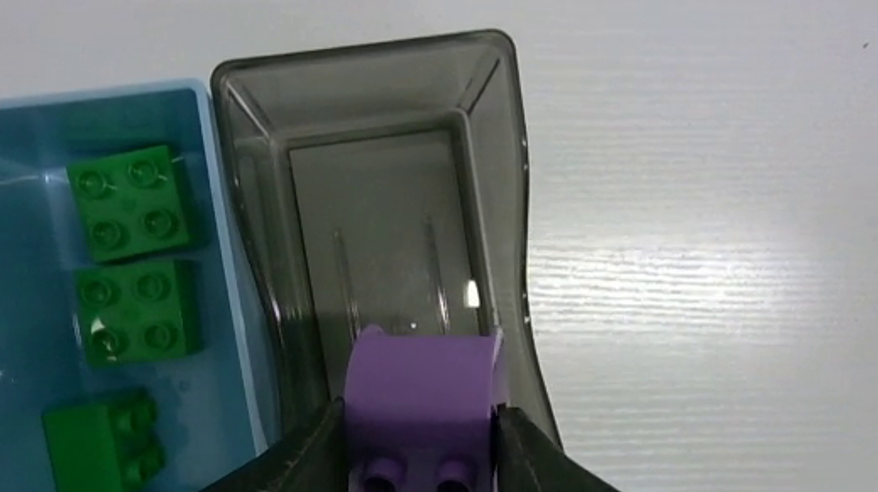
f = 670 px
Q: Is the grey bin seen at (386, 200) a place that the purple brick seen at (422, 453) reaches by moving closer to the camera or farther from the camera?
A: farther
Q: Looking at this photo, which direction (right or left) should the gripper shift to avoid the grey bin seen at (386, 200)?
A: right
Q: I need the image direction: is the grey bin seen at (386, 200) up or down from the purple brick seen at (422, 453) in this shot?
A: up
